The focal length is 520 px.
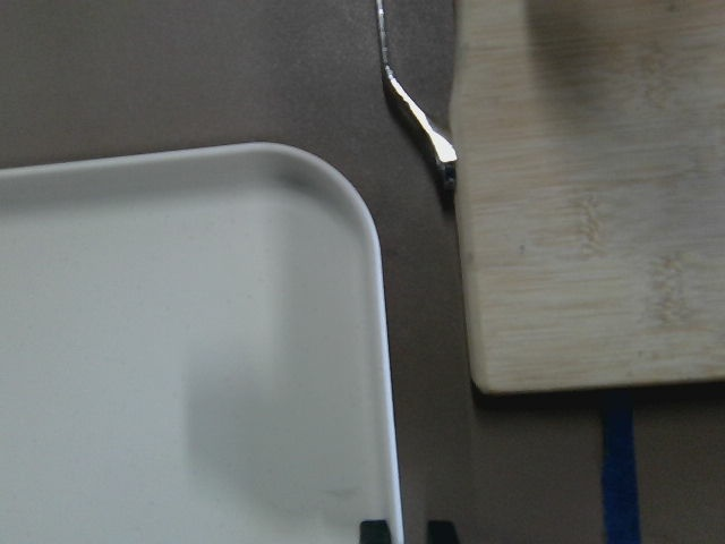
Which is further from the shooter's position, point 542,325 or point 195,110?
point 195,110

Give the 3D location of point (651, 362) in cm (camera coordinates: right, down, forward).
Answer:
(7.5, 2.4, 13.6)

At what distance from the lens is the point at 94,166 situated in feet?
0.54

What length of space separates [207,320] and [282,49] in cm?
8.6

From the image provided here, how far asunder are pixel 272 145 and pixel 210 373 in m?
0.07

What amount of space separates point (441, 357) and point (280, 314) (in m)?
0.05

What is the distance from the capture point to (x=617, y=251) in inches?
5.43

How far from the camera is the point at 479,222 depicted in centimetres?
14.1

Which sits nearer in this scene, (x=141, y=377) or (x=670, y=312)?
(x=670, y=312)

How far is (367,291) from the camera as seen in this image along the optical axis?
0.511ft

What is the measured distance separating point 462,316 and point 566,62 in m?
0.07

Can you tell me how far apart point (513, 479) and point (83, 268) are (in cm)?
14.5

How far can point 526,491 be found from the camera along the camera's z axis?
5.94 inches

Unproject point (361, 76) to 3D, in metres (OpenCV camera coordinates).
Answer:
(-0.001, -0.059, 0.159)

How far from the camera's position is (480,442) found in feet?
0.50

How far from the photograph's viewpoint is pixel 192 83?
0.16 m

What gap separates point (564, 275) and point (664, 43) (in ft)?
0.22

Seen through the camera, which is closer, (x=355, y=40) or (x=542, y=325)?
(x=542, y=325)

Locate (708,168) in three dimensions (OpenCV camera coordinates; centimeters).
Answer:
(9.0, -2.7, 13.7)

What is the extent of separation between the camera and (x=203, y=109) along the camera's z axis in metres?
0.16

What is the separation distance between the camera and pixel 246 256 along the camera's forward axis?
6.28 inches
